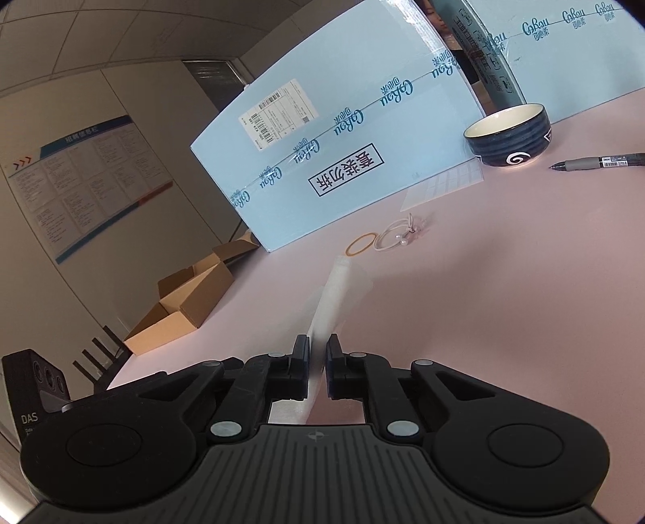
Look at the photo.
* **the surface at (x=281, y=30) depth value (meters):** 3.2
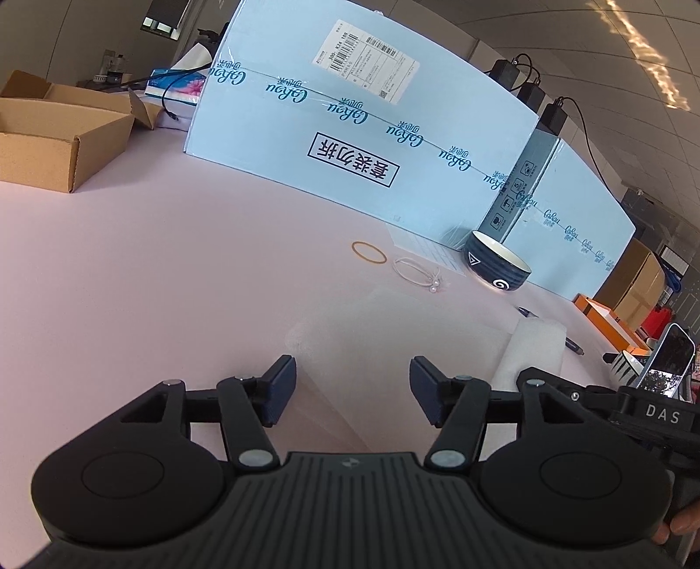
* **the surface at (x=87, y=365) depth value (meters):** 0.1
